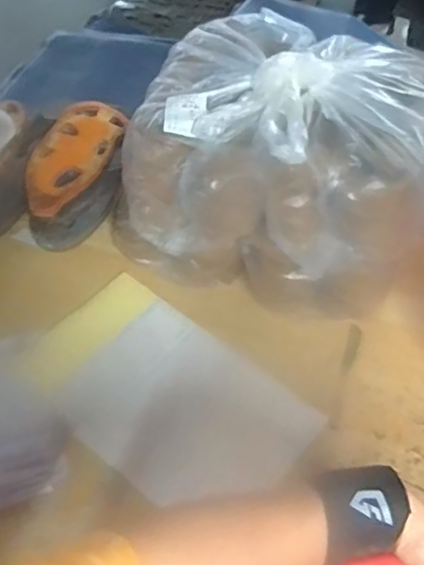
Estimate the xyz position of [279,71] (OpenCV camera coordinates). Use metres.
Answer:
(0.081, -0.252, 0.701)

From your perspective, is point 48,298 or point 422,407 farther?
point 48,298

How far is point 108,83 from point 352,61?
60.20 inches

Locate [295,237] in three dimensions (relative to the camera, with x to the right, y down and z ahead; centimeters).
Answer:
(10.2, -5.6, 72.5)

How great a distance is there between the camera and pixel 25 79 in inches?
80.99

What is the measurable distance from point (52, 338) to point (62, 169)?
264 millimetres

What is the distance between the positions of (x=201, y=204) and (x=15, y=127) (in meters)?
0.352

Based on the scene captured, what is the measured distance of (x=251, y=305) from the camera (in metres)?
0.850

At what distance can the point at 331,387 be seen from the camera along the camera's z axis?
76.1 cm

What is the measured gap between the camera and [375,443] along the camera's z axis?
76.4 cm

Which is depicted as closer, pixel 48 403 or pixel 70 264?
pixel 48 403

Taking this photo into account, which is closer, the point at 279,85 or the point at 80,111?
the point at 279,85

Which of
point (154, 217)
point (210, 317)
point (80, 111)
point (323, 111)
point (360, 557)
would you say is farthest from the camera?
point (80, 111)

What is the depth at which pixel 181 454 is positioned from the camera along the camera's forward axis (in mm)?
685

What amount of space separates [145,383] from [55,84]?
1.613 meters

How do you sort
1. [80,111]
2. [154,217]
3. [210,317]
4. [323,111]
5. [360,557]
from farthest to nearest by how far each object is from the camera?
[80,111]
[210,317]
[154,217]
[323,111]
[360,557]

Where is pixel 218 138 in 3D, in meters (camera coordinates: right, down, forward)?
(0.009, -0.173, 0.715)

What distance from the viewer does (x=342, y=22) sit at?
6.041 ft

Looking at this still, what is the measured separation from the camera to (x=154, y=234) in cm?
77.4

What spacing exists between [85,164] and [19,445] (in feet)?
1.349

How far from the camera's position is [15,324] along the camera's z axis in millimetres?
943

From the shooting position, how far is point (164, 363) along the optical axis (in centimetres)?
78.3

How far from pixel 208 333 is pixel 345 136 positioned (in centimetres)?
32.4
